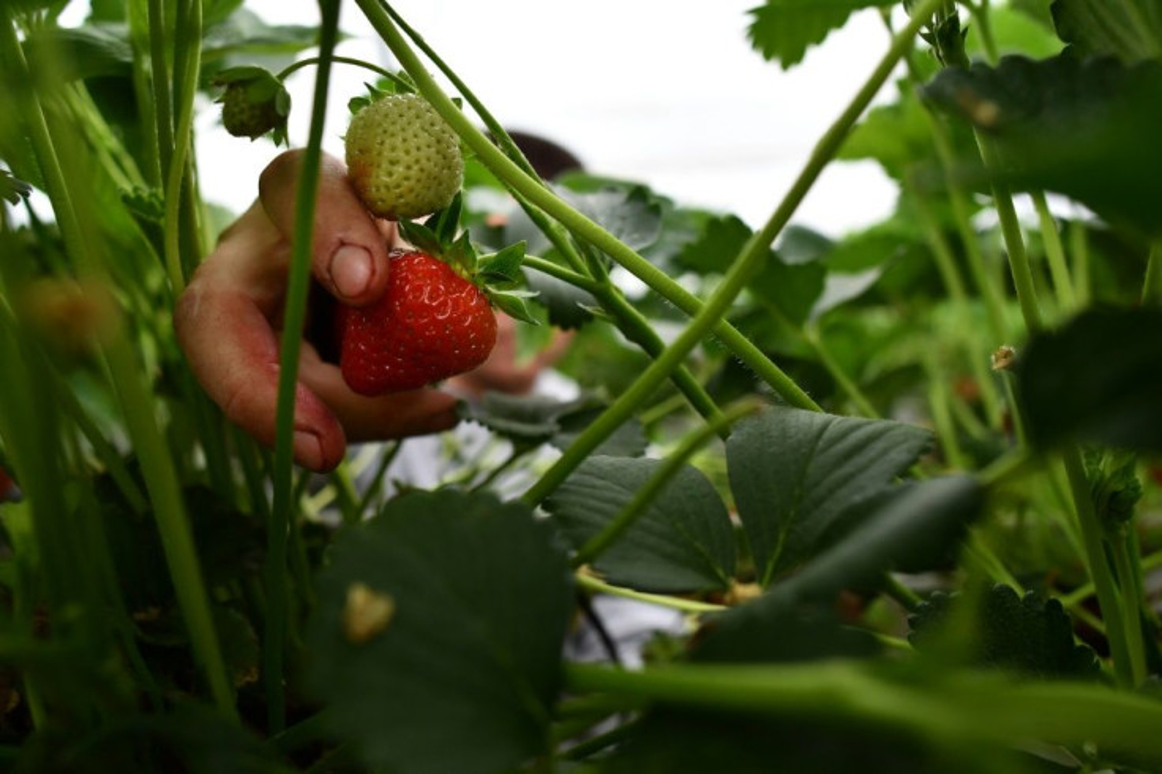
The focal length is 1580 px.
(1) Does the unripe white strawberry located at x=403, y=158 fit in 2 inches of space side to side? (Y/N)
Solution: Y
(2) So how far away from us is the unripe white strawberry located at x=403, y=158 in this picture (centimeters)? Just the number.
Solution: 35.2
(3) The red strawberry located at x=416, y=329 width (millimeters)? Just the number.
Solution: 37
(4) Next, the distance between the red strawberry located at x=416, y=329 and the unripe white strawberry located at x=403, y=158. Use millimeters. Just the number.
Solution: 38
